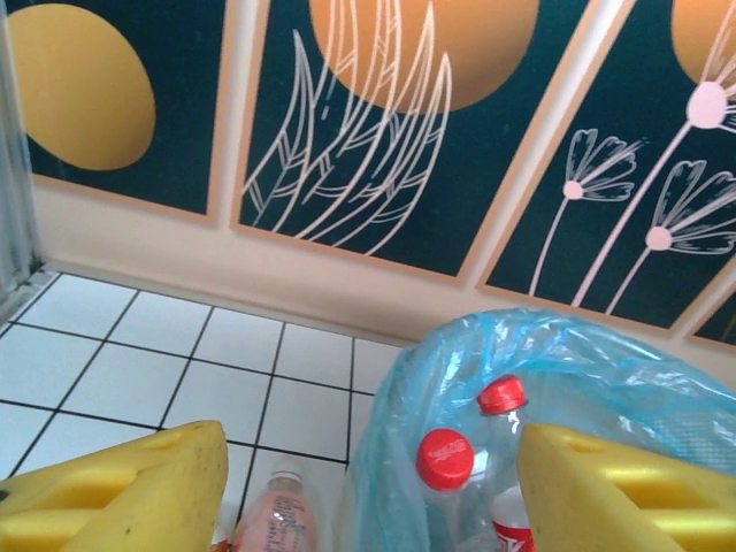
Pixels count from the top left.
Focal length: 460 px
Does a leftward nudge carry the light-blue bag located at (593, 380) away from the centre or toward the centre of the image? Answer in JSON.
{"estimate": "toward the centre"}
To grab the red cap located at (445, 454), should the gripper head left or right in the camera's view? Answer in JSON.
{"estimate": "right"}
